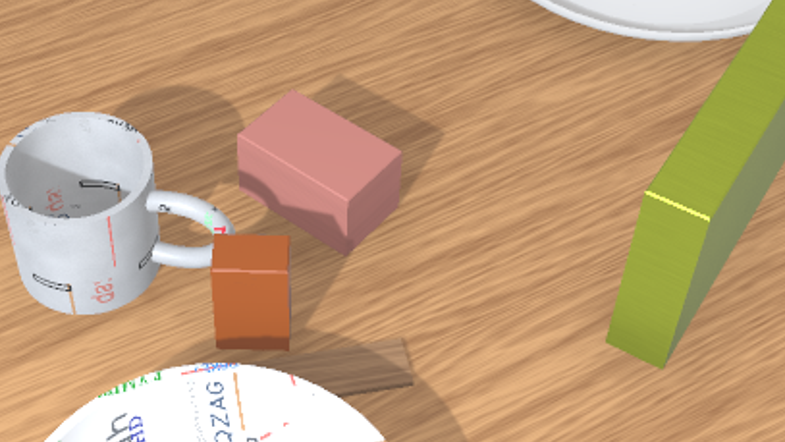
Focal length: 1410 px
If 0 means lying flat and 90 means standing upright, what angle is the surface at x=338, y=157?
0 degrees

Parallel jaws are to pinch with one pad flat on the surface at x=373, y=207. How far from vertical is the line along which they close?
90 degrees

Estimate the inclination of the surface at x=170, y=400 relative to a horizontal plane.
61 degrees

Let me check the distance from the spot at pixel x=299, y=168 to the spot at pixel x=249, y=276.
80 mm

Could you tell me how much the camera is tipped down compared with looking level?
49 degrees

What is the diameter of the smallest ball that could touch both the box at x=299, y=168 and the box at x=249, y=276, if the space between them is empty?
43 mm

